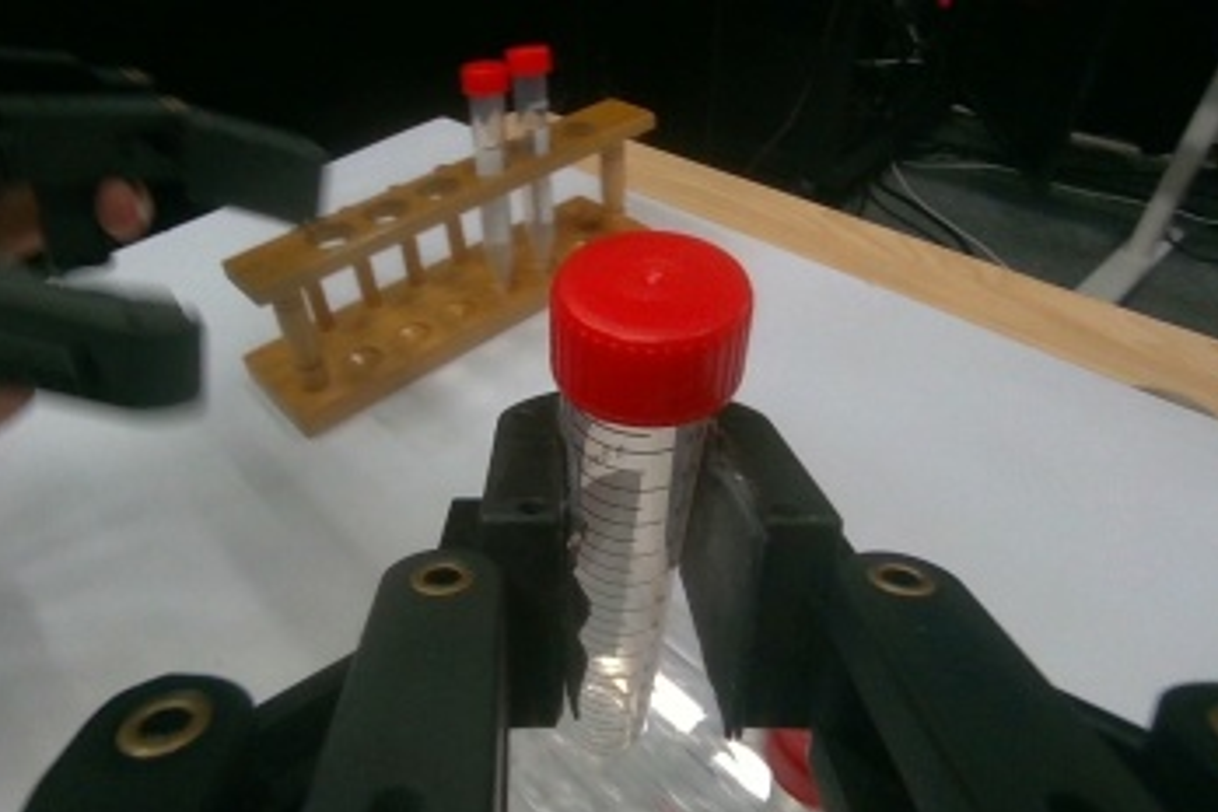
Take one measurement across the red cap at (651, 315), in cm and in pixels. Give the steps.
Actual size ≈ 1.7 cm
Edges: (651, 232), (651, 425)
Size in the image = 425 − 232 = 193 px
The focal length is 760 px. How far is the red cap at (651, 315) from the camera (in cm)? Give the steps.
Depth = focal length × actual size ÷ size in the image = 760 × 1.7 ÷ 193 = 6.7 cm
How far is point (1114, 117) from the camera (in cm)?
181.5
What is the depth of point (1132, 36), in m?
1.712
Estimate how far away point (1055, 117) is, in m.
1.409
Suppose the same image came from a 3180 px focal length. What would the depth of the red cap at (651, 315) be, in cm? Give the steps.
Depth = focal length × actual size ÷ size in the image = 3180 × 1.7 ÷ 193 = 28.0 cm
